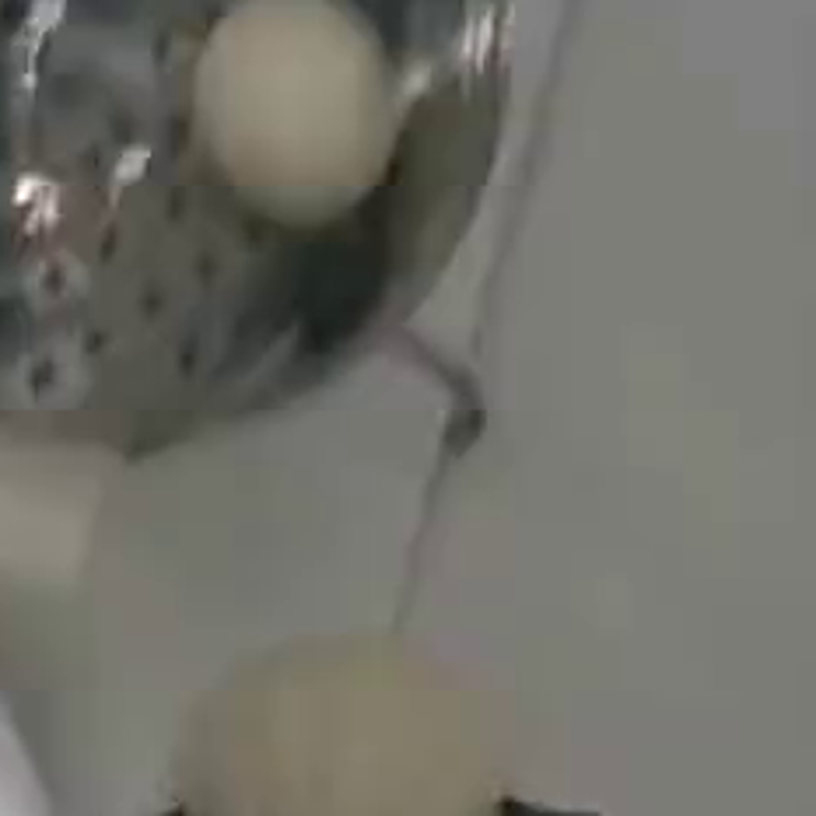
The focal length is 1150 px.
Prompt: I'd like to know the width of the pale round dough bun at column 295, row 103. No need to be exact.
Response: Edge to edge, the pale round dough bun at column 295, row 103 spans 7 centimetres.

